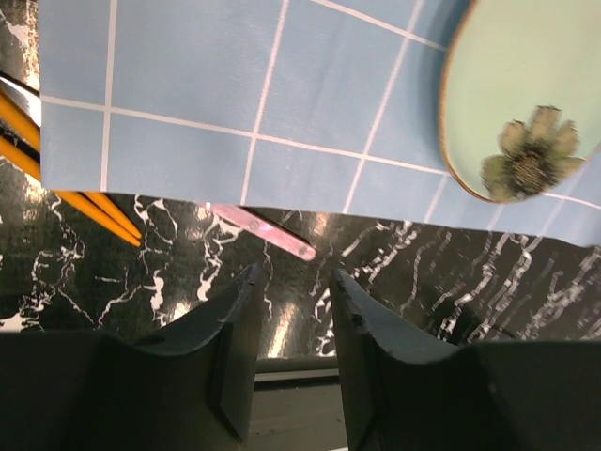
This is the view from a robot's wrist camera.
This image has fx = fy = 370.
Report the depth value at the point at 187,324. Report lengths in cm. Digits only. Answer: 8.6
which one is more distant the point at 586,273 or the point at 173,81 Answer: point at 586,273
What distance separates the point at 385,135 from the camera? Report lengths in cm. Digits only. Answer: 26.2
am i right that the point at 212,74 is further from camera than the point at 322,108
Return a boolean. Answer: False
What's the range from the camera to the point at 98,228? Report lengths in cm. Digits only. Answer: 22.6
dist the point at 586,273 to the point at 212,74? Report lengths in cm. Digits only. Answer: 51.6
